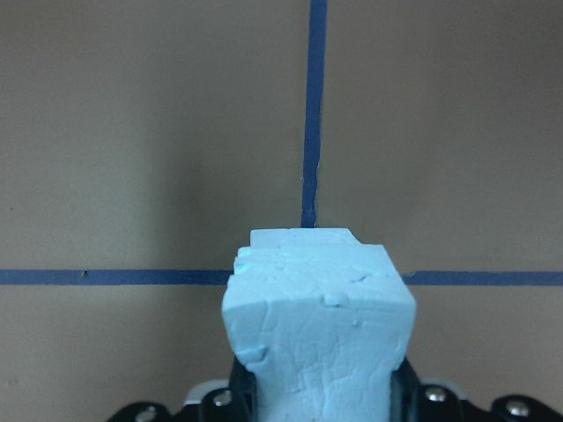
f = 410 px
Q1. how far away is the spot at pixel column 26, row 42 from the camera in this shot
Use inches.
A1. 9.1 in

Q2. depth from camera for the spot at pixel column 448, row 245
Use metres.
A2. 0.262 m

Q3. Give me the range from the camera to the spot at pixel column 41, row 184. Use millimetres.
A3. 245 mm

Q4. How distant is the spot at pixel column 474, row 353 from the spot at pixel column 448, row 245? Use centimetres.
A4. 8.0 cm

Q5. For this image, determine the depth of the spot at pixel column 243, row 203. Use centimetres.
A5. 25.2 cm

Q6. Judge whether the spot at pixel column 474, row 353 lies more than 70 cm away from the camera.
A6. No

